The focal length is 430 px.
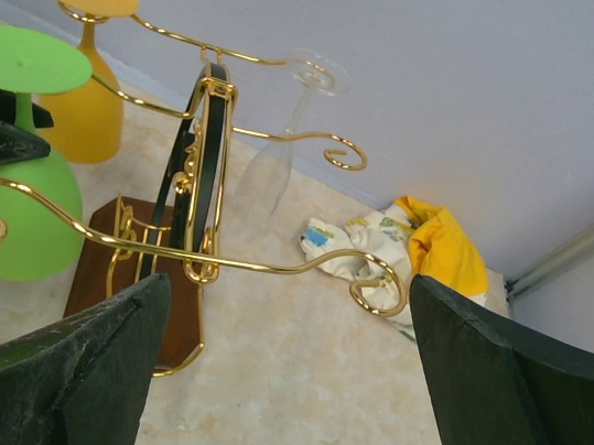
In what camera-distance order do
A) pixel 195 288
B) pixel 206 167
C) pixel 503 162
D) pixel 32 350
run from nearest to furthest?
pixel 32 350 < pixel 206 167 < pixel 195 288 < pixel 503 162

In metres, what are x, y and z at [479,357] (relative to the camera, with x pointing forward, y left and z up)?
(0.094, -0.040, -0.030)

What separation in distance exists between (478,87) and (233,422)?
534 mm

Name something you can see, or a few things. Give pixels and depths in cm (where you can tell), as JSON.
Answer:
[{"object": "yellow-and-white cloth", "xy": [400, 247], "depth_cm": 61.2}, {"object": "faint clear wine glass", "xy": [279, 164]}, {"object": "orange wine glass", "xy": [86, 87]}]

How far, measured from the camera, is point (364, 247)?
619mm

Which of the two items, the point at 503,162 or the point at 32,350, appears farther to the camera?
the point at 503,162

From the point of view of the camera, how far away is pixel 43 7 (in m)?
0.67

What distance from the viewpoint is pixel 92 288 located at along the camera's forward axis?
1.481ft

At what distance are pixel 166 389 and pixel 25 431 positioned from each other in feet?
1.32

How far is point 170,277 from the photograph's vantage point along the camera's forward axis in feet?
1.65

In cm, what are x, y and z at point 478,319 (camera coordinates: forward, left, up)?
(10.1, -4.3, -2.3)

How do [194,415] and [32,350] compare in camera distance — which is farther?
[194,415]

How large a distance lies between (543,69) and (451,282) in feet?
1.01

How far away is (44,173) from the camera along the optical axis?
0.30 metres

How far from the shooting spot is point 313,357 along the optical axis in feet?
1.74

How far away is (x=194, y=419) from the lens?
0.43 meters

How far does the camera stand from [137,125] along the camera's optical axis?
641 mm

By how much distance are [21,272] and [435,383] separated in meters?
0.32
